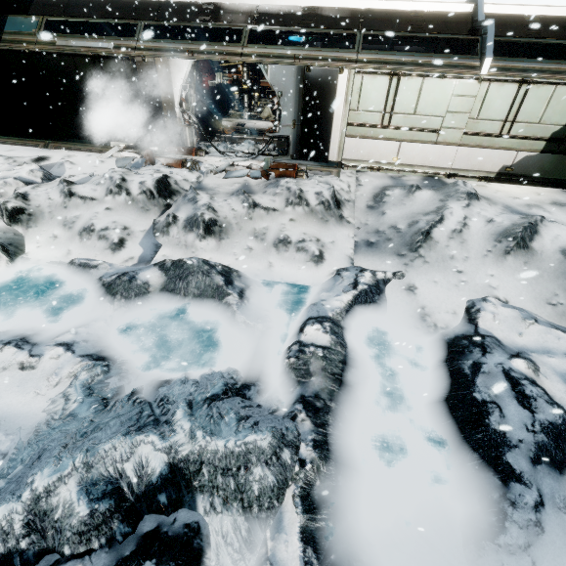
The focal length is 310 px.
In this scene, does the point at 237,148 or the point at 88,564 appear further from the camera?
the point at 237,148

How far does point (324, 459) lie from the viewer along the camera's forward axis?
3978 millimetres

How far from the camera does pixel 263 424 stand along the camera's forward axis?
13.2 ft

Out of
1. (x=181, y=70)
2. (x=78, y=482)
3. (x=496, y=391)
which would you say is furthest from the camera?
(x=181, y=70)

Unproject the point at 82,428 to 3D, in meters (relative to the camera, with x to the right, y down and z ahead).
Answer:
(-2.61, 1.90, 4.05)

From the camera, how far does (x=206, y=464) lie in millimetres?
3647

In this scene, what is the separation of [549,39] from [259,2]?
30.6 feet

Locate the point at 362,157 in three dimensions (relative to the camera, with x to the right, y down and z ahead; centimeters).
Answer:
(272, -428, 1081)

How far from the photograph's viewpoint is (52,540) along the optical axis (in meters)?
3.09

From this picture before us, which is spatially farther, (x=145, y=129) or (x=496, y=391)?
(x=145, y=129)

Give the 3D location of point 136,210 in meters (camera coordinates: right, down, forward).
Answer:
(-3.96, -1.95, 8.49)

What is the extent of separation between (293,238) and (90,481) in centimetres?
602

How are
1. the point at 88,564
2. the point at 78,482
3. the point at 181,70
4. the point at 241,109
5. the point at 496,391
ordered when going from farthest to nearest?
the point at 241,109
the point at 181,70
the point at 496,391
the point at 78,482
the point at 88,564

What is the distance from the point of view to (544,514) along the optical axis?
362cm

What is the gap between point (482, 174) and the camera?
34.4 feet

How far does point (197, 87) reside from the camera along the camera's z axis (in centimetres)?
1924

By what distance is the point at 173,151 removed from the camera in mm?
11108

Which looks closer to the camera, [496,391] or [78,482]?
[78,482]

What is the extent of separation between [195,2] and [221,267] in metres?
10.8

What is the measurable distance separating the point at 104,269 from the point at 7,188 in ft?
13.7

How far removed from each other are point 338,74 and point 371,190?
361cm

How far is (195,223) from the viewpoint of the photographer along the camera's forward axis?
783 cm

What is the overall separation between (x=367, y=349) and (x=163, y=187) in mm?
7025
